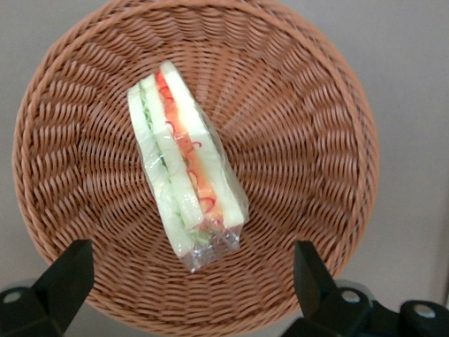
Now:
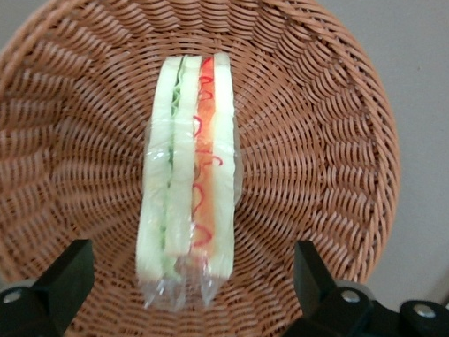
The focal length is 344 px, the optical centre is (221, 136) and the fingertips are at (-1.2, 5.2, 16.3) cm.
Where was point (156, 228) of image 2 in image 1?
[173, 215]
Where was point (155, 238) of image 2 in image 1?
[175, 222]
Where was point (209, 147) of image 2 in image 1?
[186, 138]
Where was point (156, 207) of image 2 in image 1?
[166, 201]
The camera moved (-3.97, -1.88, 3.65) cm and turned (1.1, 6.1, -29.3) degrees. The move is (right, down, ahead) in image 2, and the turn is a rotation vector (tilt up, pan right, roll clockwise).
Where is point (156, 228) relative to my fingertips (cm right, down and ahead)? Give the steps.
In image 1: (173, 215)
Lens distortion: small
With the camera's turn undone = (173, 215) rotated by (-1.1, -6.1, 29.3) degrees = (101, 180)
Parallax in x = 101 - 156 = -55 px
Pixels from centre = 101 - 221 = -120 px
Depth = (focal length * move right - pixels from centre * move ahead) / parallax = (344 * (-3.97) - (-120) * 3.65) / (-55) = (-1365.68 - (-438)) / (-55) = -927.68 / (-55) = 16.9 cm
Right of the camera = (x - centre x) * depth / focal length = (156 - 221) * 16.9 / 344 = -3.2 cm
Down from the camera = (y - centre y) * depth / focal length = (228 - 136) * 16.9 / 344 = 4.5 cm
Offset = (right, down, depth) - fingertips = (-3.2, 4.5, 16.9) - (-1.2, 5.2, 16.3) = (-2.0, -0.7, 0.6) cm
Is that point where the fingertips would close? maybe
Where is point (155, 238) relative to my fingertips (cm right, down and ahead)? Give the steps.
In image 1: (175, 222)
Lens distortion: small
With the camera's turn undone = (175, 222) rotated by (-1.1, -6.1, 29.3) degrees = (99, 187)
Parallax in x = 99 - 155 = -56 px
Pixels from centre = 99 - 221 = -122 px
Depth = (focal length * move right - pixels from centre * move ahead) / parallax = (344 * (-3.97) - (-122) * 3.65) / (-56) = (-1365.68 - (-445.3)) / (-56) = -920.38 / (-56) = 16.4 cm
Right of the camera = (x - centre x) * depth / focal length = (155 - 221) * 16.4 / 344 = -3.1 cm
Down from the camera = (y - centre y) * depth / focal length = (238 - 136) * 16.4 / 344 = 4.9 cm
Offset = (right, down, depth) - fingertips = (-3.1, 4.9, 16.4) - (-1.2, 5.2, 16.3) = (-1.9, -0.3, 0.1) cm
Is that point where the fingertips would close? yes
